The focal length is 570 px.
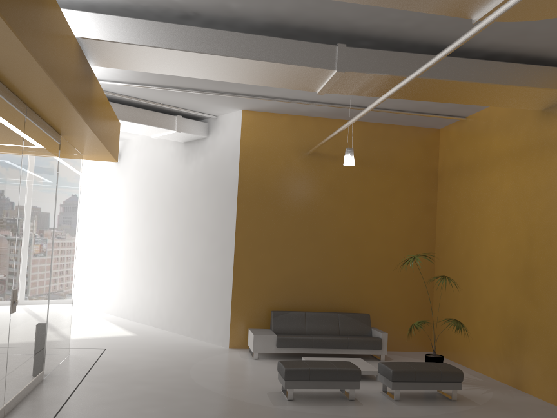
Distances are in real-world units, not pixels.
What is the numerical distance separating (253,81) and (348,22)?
1.49 m

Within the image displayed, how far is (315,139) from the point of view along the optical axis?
1115 cm

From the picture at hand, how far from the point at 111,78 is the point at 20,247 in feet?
13.0

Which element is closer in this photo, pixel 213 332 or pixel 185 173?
pixel 213 332

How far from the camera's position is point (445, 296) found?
10844 millimetres

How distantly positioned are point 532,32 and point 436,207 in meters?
5.37

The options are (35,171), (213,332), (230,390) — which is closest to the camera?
(35,171)

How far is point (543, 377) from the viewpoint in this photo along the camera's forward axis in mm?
7721

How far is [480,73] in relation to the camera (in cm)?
701

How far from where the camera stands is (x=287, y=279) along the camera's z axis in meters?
10.9

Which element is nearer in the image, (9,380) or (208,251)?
(9,380)

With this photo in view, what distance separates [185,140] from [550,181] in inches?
289

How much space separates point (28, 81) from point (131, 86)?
4614 millimetres

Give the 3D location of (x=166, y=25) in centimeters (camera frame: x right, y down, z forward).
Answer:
(-124, -203, 642)

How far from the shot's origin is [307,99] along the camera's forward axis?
9894 millimetres

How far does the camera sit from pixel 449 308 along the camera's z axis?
10.6 meters

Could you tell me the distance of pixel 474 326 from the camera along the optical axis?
9.66 metres

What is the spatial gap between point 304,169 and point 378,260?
7.56 feet

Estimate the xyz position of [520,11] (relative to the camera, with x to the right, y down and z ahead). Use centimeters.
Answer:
(215, -176, 506)

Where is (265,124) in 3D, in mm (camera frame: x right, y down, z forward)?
(-251, -1621, 11003)

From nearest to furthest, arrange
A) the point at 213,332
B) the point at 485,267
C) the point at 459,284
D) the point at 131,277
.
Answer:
the point at 485,267
the point at 459,284
the point at 213,332
the point at 131,277

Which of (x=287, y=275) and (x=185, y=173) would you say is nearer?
(x=287, y=275)

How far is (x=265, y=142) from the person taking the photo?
10980 millimetres
